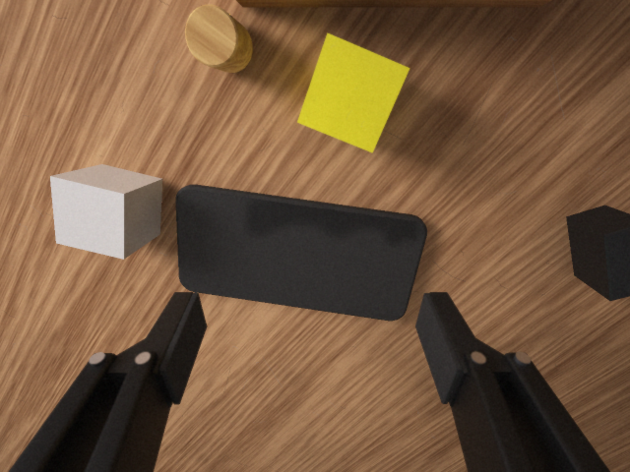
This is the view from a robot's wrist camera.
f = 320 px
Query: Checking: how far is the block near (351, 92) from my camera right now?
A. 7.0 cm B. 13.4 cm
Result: B. 13.4 cm
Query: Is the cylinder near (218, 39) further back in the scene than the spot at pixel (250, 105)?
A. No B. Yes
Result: A. No
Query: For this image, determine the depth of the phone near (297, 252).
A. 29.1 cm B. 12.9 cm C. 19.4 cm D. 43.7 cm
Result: C. 19.4 cm
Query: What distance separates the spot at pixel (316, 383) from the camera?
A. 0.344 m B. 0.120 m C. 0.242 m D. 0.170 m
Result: C. 0.242 m
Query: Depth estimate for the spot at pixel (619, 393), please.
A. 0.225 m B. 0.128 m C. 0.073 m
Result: A. 0.225 m
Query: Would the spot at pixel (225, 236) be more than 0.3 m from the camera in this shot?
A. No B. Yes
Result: A. No
